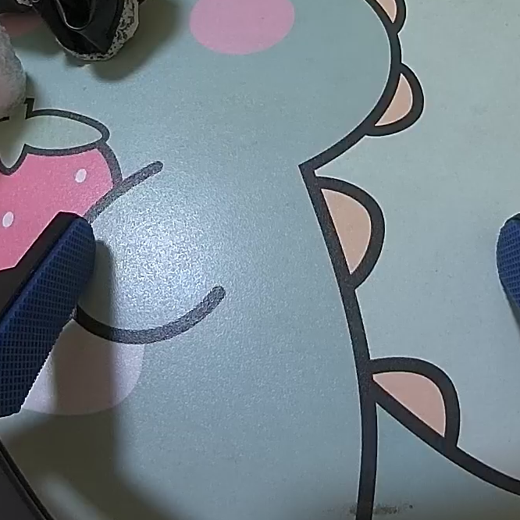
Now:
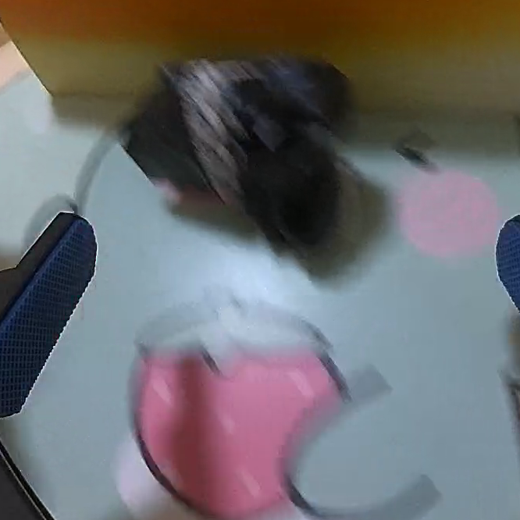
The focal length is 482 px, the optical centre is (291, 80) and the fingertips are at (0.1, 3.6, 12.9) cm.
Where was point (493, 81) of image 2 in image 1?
out of view
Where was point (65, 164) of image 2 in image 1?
out of view
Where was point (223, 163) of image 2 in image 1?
out of view
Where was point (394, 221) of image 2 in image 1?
[183, 25]
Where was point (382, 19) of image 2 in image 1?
out of view
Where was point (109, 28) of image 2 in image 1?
out of view
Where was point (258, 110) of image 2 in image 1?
out of view
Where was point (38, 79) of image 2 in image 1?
out of view
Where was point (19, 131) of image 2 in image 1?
out of view
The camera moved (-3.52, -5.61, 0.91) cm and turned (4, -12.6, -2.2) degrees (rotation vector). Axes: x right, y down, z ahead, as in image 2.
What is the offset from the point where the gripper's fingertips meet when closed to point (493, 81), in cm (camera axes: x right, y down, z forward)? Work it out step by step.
Same point in image 1: out of view, so can't triangulate
Depth ≈ 16.2 cm
Right of the camera ≈ 7.2 cm
Down from the camera ≈ 0.1 cm
From the fingertips = (right, down, depth) - fingertips = (7.2, 0.1, 16.2) - (0.1, 3.6, 12.9) = (7.1, -3.5, 3.3) cm
Would the fingertips close on that exact spot? no
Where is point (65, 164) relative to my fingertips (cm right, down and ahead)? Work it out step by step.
Same point in image 1: out of view, so can't triangulate
Depth ≈ 19.2 cm
Right of the camera ≈ -9.9 cm
Down from the camera ≈ 3.7 cm
From the fingertips = (right, down, depth) - fingertips = (-9.9, 3.7, 19.2) - (0.1, 3.6, 12.9) = (-10.0, 0.1, 6.3) cm
Would the fingertips close on that exact spot? no
